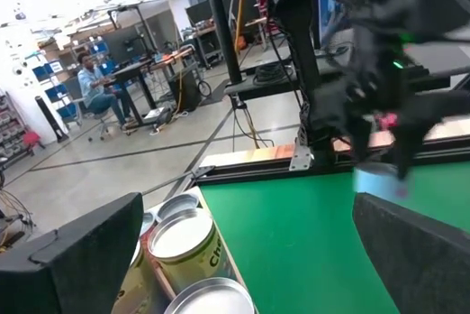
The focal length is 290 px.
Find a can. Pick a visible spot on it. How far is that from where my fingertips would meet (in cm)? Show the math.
Where the fingertips would meet: at (250, 205), depth ≈ 11.0 cm
Can: at (187, 250), depth ≈ 25.5 cm
Ahead = object depth - fingertip depth = 25.5 - 11.0 = 14.5 cm
Right of the fingertips ≈ -4.1 cm
Down from the fingertips ≈ 6.5 cm
Distance = sqrt(ahead^2 + right^2 + down^2) = sqrt(14.5^2 + (-4.1)^2 + 6.5^2) = 16.4 cm
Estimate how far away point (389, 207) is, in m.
0.091
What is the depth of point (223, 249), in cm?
28.9
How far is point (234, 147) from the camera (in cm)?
304.9
